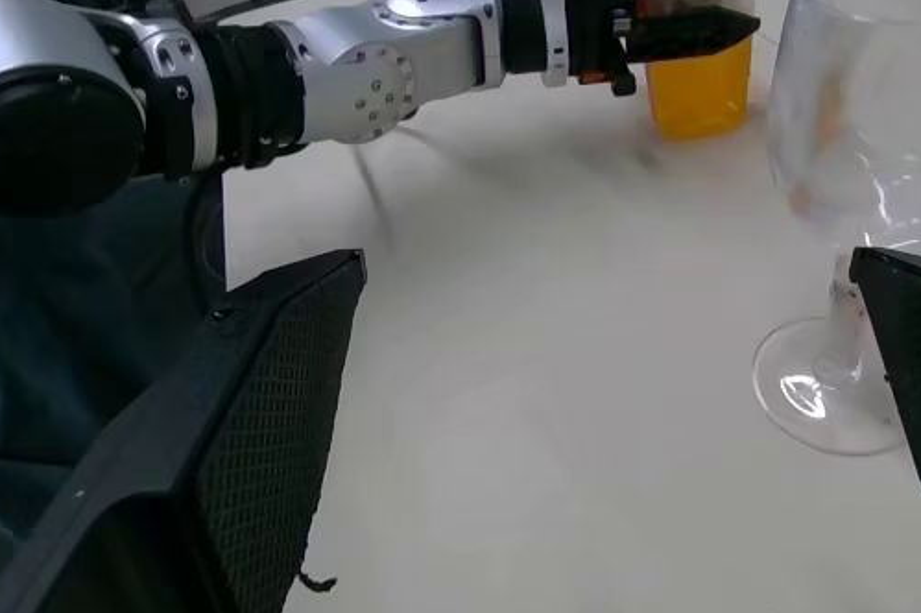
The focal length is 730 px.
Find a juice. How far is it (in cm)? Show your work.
Location: (702, 87)
Edge pixels: (650, 107), (749, 82)
Apparent size = sqrt((749 - 650)**2 + (107 - 82)**2) = 102 px
Physical size ~ 5.8 cm
Distance = focal length * physical size / apparent size = 730 * 5.8 / 102 = 41.5 cm
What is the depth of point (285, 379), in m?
0.073
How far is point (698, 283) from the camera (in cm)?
34.7
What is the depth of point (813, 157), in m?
0.207
